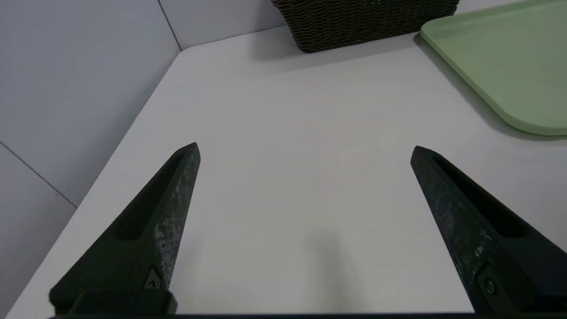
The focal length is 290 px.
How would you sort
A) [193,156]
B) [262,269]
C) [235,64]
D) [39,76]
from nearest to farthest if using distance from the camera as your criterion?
[193,156] → [262,269] → [39,76] → [235,64]

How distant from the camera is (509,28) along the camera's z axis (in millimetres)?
368

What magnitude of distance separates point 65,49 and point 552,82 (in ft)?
1.738

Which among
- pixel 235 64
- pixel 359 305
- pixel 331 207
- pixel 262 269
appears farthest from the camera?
pixel 235 64

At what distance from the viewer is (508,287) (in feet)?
0.228

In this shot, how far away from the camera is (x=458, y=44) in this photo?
0.367m

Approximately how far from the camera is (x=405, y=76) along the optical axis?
0.343 meters

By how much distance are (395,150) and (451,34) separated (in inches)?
9.91

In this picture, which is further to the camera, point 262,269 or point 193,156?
point 262,269

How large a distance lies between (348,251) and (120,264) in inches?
6.27

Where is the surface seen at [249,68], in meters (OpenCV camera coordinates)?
(-0.054, -0.148, 0.454)

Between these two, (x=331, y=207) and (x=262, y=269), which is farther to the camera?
(x=331, y=207)

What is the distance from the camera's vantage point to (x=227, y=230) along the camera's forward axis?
23.3 centimetres

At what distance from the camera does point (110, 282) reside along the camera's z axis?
63 mm

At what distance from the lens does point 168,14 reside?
1.798 feet

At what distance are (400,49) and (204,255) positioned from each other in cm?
36.6

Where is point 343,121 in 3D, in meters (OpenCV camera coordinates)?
(0.065, -0.043, 0.305)

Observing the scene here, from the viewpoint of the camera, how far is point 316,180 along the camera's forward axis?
25.2 centimetres

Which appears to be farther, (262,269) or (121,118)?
(121,118)

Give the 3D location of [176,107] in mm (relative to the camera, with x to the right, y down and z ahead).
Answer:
(-154, -78, 410)

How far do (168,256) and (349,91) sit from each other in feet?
1.000

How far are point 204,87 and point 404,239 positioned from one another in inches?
14.17

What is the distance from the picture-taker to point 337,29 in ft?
1.357
